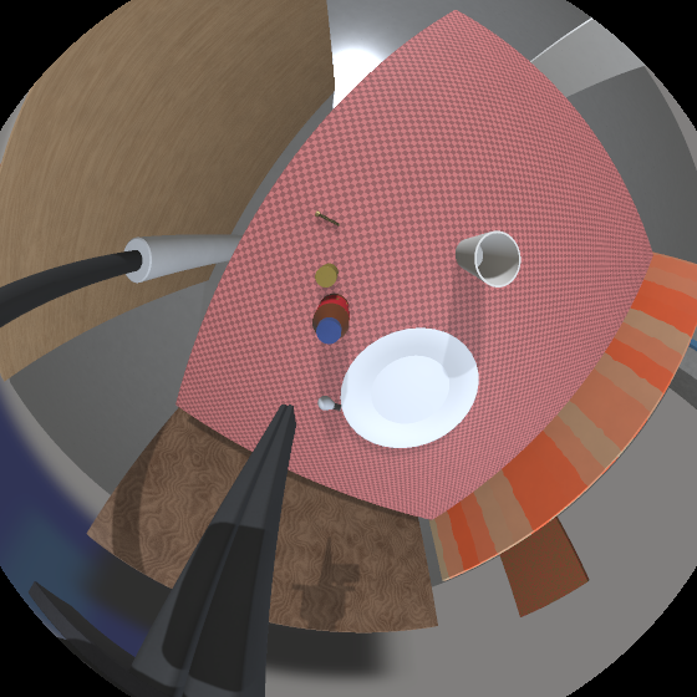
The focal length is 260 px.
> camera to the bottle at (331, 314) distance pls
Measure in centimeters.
31.6
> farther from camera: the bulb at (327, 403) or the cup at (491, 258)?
bulb
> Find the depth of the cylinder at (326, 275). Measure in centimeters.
33.6
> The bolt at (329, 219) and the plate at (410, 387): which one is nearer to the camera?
bolt
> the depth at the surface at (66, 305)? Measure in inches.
12.6
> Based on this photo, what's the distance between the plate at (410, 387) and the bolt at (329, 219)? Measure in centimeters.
32.5
